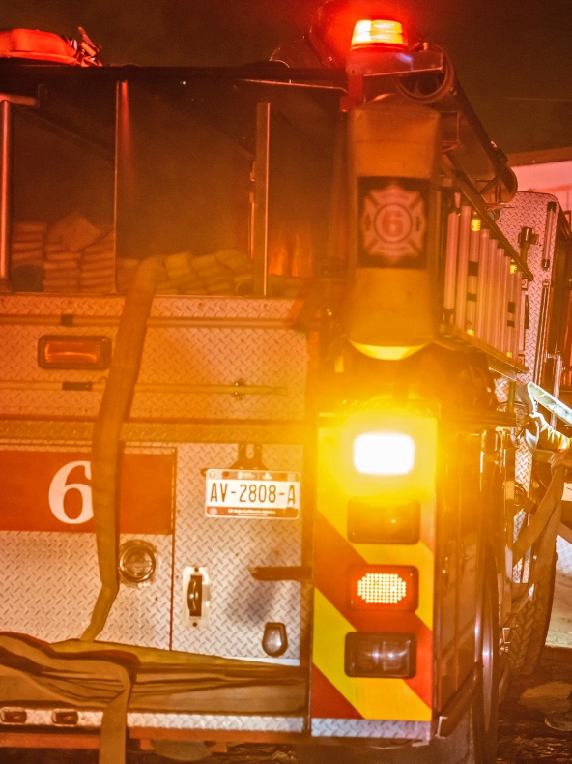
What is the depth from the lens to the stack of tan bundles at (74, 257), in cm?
489.1
